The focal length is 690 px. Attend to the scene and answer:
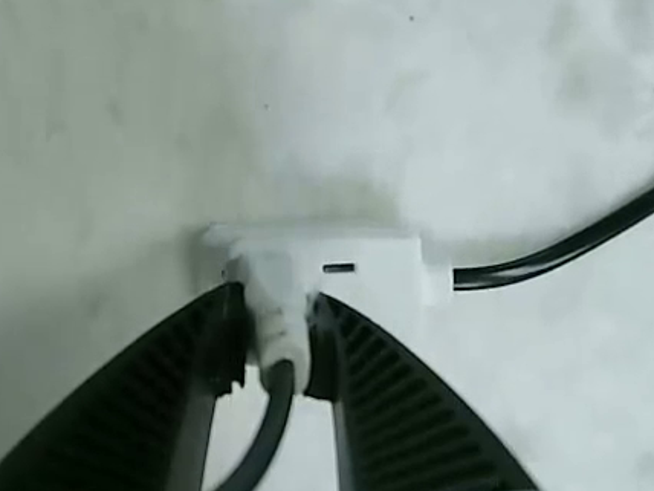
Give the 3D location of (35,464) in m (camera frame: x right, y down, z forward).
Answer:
(-0.037, 0.027, 0.087)

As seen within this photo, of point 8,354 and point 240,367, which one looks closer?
point 240,367

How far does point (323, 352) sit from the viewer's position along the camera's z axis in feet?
0.410

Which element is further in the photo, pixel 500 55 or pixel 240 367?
pixel 500 55

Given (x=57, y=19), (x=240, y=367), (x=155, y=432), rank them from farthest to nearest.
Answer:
(x=57, y=19), (x=240, y=367), (x=155, y=432)

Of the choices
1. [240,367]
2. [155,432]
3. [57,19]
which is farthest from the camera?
[57,19]

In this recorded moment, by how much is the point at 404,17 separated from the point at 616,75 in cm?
5.0

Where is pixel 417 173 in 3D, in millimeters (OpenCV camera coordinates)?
(22, -17, 166)

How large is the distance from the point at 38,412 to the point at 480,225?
0.119 metres

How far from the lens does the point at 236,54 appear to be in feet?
0.528

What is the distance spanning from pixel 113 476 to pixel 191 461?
0.053 ft

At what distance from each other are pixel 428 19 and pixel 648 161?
0.199 feet

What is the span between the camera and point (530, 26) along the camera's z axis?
16.1 centimetres

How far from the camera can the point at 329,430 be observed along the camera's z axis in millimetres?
174

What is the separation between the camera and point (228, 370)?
0.403 feet

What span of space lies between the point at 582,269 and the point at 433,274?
0.035 meters

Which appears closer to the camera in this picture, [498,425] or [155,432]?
[155,432]

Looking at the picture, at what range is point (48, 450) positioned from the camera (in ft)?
0.294

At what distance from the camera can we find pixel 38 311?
17.0cm

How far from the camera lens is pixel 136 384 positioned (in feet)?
0.342

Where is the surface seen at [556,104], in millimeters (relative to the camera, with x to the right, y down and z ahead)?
(53, -33, 163)

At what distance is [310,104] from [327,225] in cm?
2.9

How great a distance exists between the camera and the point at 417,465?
0.302ft
